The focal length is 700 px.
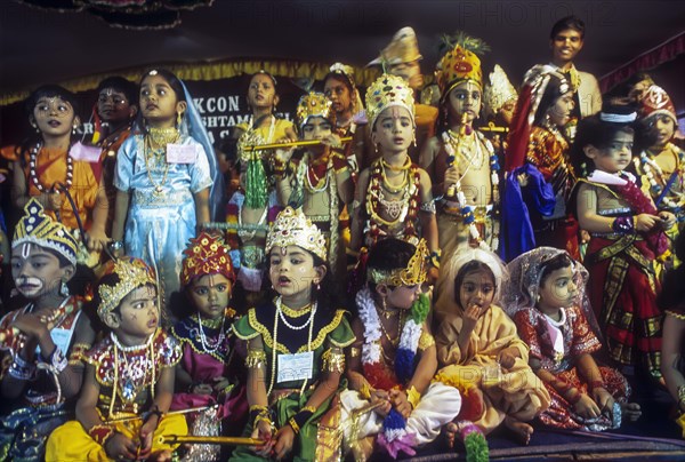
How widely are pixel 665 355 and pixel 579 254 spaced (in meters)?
0.60

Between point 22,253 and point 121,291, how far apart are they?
1.90ft

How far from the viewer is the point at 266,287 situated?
10.7ft

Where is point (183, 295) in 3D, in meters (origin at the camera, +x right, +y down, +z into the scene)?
(-0.73, 0.30, 3.24)

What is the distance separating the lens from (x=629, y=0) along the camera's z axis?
348cm

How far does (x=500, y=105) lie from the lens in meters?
3.42

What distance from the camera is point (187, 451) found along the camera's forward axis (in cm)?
298

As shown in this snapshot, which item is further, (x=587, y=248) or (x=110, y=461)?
(x=587, y=248)

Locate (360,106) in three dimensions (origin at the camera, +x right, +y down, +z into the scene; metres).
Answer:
(0.08, -0.59, 3.36)

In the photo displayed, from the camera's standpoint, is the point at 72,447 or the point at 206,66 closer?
the point at 72,447

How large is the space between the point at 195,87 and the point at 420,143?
113cm

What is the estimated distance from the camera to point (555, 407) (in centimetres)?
315

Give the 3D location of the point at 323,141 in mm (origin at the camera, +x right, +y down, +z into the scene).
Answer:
(-88, -417, 3268)

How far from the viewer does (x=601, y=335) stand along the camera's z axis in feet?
11.0

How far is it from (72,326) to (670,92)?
3086 millimetres

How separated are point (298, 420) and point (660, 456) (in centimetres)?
159

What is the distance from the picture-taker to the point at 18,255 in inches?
127

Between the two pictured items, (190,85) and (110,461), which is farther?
(190,85)

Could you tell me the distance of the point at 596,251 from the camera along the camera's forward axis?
3398 millimetres

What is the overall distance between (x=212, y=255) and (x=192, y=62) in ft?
3.34

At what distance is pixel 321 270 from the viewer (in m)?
3.12
